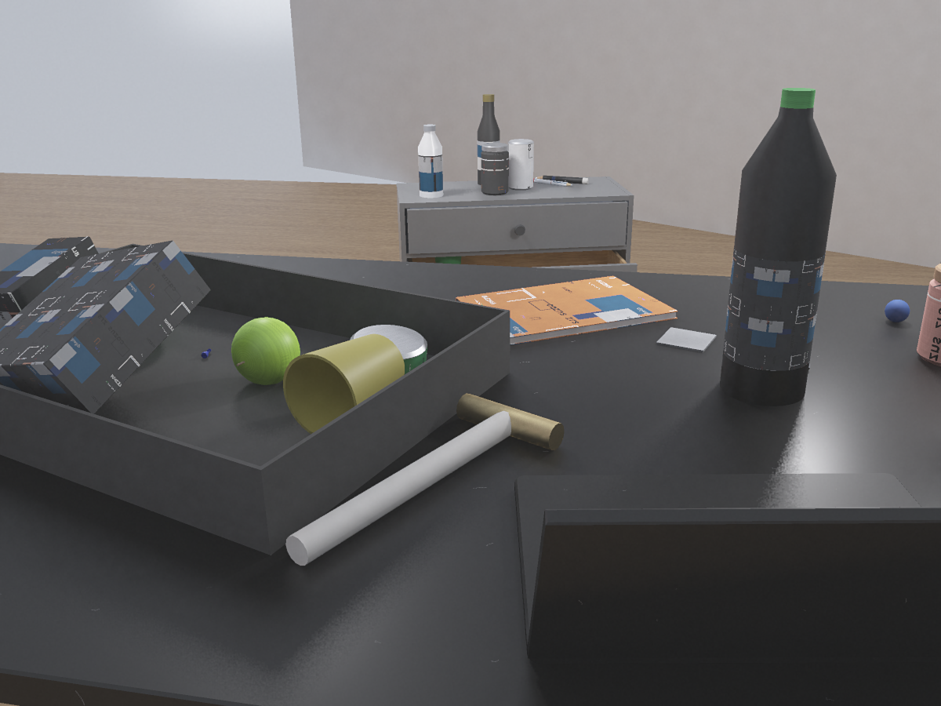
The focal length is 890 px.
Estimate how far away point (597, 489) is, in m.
0.748
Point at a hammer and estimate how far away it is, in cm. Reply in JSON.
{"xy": [424, 473], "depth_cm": 75.8}
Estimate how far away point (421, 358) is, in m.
0.965
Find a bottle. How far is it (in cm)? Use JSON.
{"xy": [779, 259], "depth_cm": 86.2}
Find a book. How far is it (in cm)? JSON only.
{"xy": [573, 308], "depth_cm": 117.4}
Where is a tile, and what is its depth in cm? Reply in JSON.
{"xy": [686, 340], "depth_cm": 108.6}
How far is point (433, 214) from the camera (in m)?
2.187
